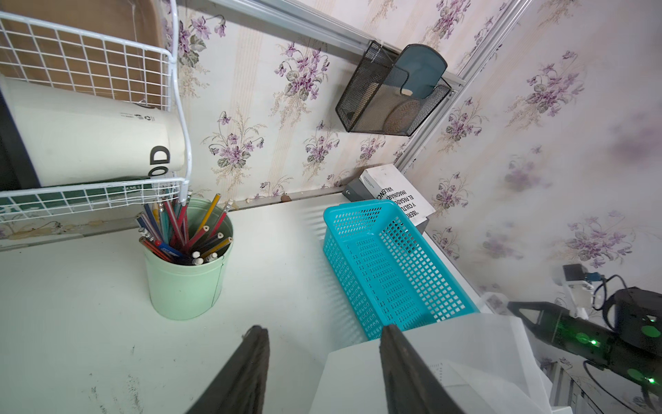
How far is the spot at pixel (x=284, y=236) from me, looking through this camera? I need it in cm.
roughly 55.4 cm
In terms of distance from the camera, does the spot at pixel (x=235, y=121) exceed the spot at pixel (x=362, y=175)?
no
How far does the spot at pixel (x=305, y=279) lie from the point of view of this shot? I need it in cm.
roughly 50.3 cm
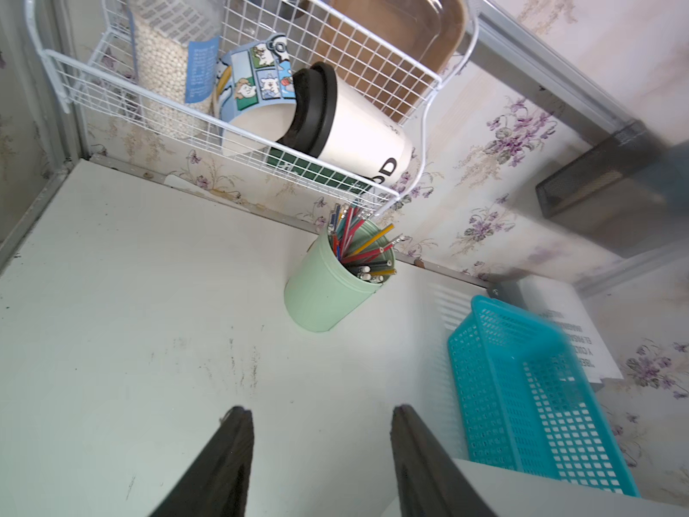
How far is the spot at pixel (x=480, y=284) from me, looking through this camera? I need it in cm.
roughly 79.3 cm
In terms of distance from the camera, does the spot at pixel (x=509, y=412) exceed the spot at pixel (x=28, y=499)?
yes
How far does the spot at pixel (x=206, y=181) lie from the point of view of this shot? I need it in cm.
roughly 50.0 cm
